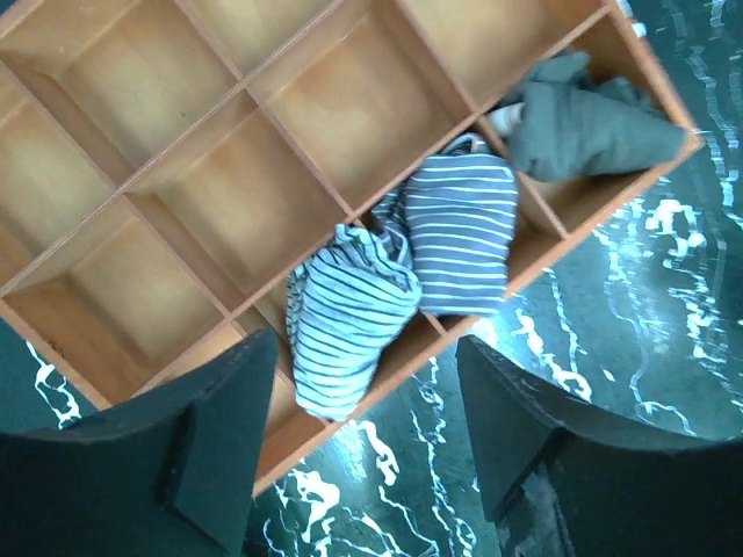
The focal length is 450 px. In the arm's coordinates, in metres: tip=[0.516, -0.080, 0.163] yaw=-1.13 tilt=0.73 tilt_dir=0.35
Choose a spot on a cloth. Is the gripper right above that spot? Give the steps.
Cloth: at (354, 295)
Going straight down, the gripper lands at: (355, 297)
Error right in the picture ≈ 0.000 m
Error up in the picture ≈ 0.001 m
Picture right, in the arm's axes = (cos(yaw), sin(yaw)) = (cos(-1.13), sin(-1.13)) = (0.427, -0.904)
Picture up, in the arm's axes = (-sin(yaw), cos(yaw)) = (0.904, 0.427)
Move = error right × picture right + error up × picture up = 0.000 × (0.427, -0.904) + 0.001 × (0.904, 0.427) = (0.001, 0.000) m
New position = tip + move = (0.516, -0.080) + (0.001, 0.000) = (0.517, -0.080) m
Length of the move = √(0.001² + 0.000²) = 0.001 m
Lined up (within 0.02 m)? 0.001 < 0.02, so yes
